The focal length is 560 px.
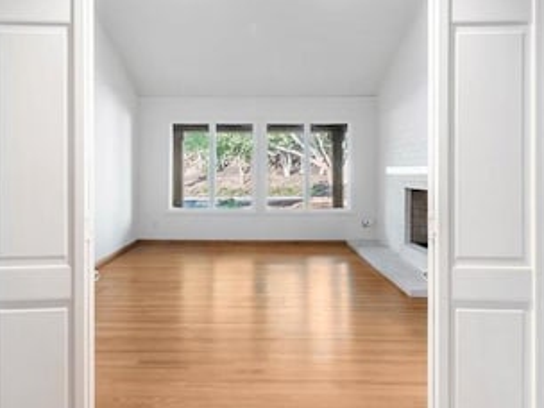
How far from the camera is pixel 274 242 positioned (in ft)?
32.1

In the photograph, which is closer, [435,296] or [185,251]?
[435,296]

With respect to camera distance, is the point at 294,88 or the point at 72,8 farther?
the point at 294,88

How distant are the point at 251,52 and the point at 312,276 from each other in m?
3.54

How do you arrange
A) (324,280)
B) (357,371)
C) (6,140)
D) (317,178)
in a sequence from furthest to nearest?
1. (317,178)
2. (324,280)
3. (357,371)
4. (6,140)

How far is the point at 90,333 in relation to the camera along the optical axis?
196 centimetres

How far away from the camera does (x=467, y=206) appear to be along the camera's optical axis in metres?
1.93

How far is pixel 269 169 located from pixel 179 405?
23.4 feet

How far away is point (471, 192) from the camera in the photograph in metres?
1.93

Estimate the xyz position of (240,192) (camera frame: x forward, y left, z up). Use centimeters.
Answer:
(1005, 57, 22)

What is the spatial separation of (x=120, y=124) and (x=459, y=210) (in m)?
7.31

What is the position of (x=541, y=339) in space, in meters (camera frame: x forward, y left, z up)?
(1.93, -0.89, -0.45)

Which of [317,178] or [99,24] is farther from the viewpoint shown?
[317,178]

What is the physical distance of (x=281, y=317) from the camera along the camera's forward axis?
4.89 meters

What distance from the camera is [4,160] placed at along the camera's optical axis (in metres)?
1.83

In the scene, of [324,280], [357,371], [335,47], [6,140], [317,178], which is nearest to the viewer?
[6,140]

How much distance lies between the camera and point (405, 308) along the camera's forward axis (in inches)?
205

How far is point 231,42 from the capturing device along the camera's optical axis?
795cm

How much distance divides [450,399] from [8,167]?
1.67 meters

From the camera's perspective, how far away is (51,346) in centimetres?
188

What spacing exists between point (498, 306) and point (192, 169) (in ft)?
27.7

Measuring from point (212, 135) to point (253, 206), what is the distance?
1464 millimetres

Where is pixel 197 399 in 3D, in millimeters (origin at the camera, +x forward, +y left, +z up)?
(3191, 419, -1089)
